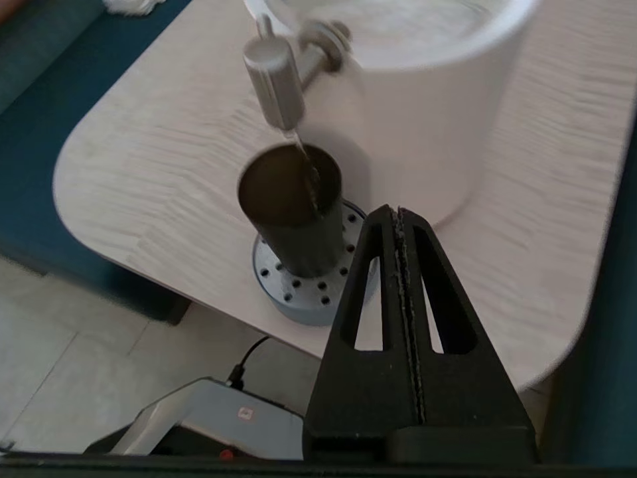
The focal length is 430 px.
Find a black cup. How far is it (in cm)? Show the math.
Location: (289, 184)
Edges: (244, 212), (341, 209)
Size in pixels = sqrt((341 - 244)^2 + (212 - 209)^2) = 97 px
Physical size: about 6.9 cm
Depth = focal length * physical size / size in pixels = 430 * 6.9 / 97 = 30.6 cm
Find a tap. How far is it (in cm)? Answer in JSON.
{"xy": [283, 72], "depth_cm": 21.8}
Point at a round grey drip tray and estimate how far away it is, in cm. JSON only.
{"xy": [304, 297], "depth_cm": 39.2}
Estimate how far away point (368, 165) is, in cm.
35.0
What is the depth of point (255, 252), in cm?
41.5
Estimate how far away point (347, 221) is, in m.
0.42
